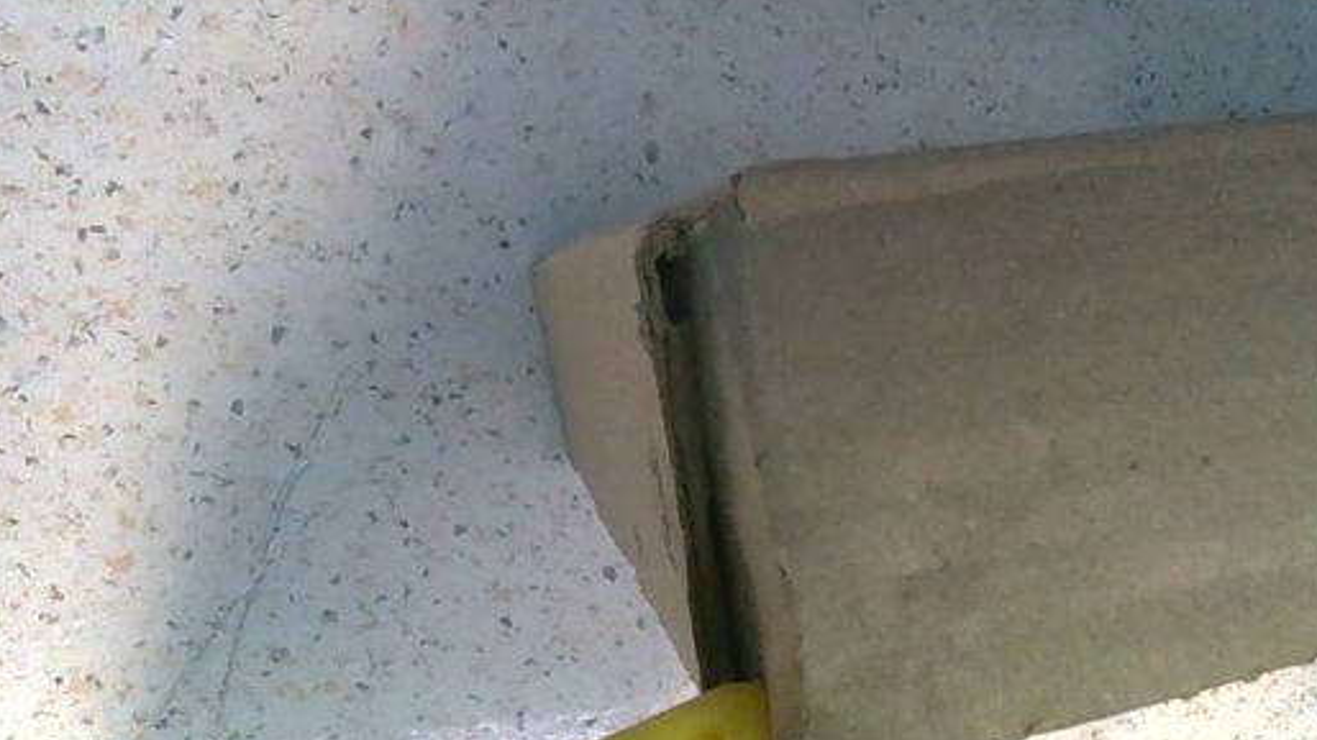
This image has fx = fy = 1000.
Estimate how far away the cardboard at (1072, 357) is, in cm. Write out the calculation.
True size ≈ 5.1 cm
Opposite edges: (1052, 141), (1107, 712)
Size in pixels = sqrt((1107 - 1052)^2 + (712 - 141)^2) = 574 px
Distance from the camera = focal length * true size / size in pixels = 1000 * 5.1 / 574 = 8.9 cm
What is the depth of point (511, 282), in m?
0.24
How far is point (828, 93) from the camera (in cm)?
25.1
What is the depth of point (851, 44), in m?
0.25
